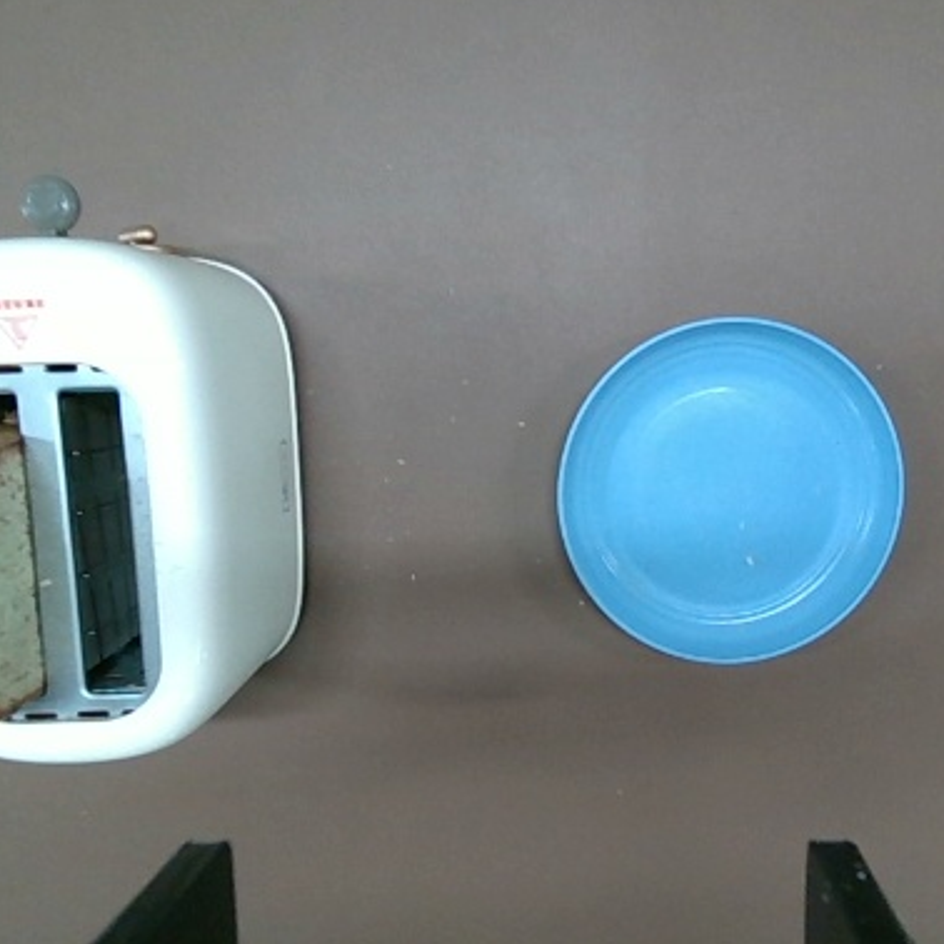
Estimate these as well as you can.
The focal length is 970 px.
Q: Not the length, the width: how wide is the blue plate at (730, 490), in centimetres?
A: 19.9
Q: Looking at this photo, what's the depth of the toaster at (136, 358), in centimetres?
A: 39.0
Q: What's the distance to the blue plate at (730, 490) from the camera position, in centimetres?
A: 56.8
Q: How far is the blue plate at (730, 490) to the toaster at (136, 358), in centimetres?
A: 32.5
